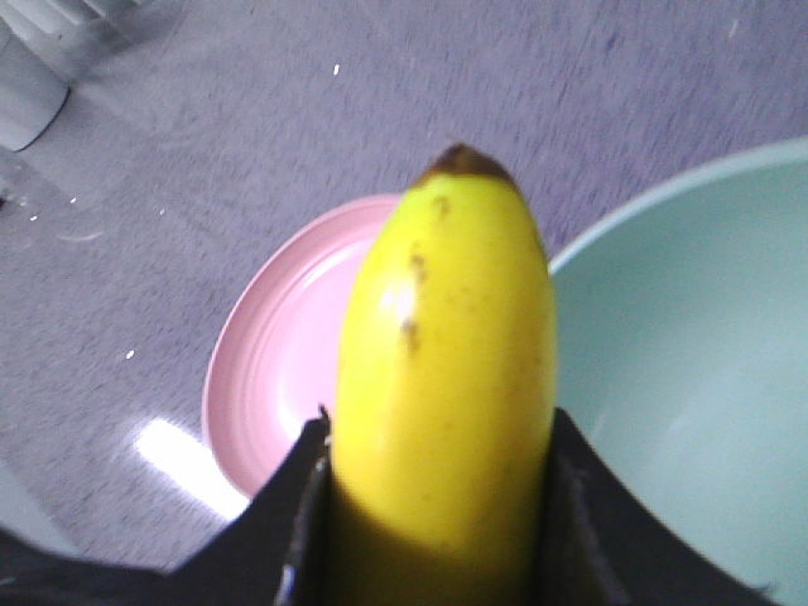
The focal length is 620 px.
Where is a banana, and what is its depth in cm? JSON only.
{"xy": [447, 373], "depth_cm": 8.2}
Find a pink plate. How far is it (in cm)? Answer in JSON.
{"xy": [273, 362], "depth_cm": 41.5}
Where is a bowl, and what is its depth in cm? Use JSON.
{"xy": [683, 291], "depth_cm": 22.8}
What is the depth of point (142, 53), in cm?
94.4
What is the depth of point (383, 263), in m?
0.089
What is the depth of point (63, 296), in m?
0.651
